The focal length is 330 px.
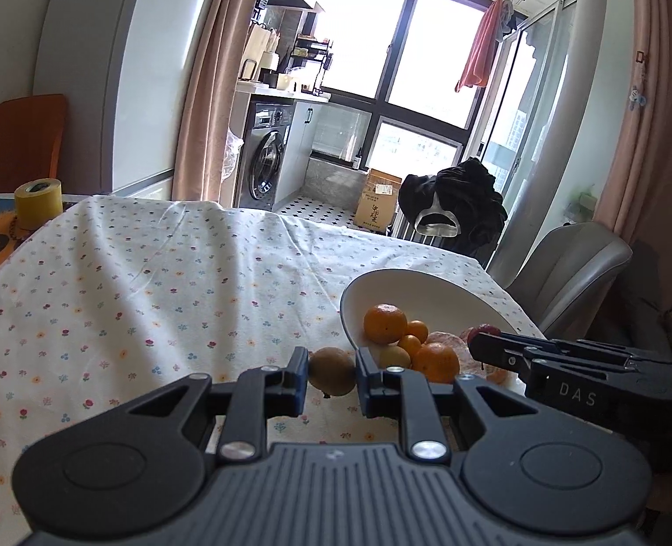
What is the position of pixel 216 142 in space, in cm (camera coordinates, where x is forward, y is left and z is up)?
(115.0, 46.7, 51.3)

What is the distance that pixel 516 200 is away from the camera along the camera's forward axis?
1212mm

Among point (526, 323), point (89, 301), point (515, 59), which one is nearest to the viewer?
point (89, 301)

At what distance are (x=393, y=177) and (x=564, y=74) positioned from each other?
5.646 feet

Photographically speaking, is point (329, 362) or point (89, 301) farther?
point (89, 301)

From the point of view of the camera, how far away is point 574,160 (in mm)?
983

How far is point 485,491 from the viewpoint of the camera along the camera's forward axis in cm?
4.4

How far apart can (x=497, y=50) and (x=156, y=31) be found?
205.3cm

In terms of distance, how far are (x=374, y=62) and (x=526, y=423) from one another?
2.946 m

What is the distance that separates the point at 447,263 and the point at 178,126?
100.6 cm

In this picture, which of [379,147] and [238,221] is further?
[379,147]

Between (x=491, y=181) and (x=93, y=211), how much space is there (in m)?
1.278

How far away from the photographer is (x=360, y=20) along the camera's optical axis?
2.182 metres

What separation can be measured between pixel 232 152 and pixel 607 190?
1.574 meters

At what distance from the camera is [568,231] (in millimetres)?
1016

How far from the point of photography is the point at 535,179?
109.8 cm

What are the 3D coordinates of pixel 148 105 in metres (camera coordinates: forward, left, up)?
(0.779, 0.571, 0.514)

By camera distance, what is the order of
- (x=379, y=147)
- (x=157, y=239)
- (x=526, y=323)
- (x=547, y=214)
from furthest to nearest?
(x=379, y=147), (x=547, y=214), (x=526, y=323), (x=157, y=239)

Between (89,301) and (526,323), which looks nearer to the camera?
(89,301)

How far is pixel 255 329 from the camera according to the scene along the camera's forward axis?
0.919ft

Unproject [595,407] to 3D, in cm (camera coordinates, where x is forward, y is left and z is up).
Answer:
(9.7, -11.1, -5.7)

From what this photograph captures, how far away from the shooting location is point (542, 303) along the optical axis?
1.041m

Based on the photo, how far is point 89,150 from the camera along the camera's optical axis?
0.701m
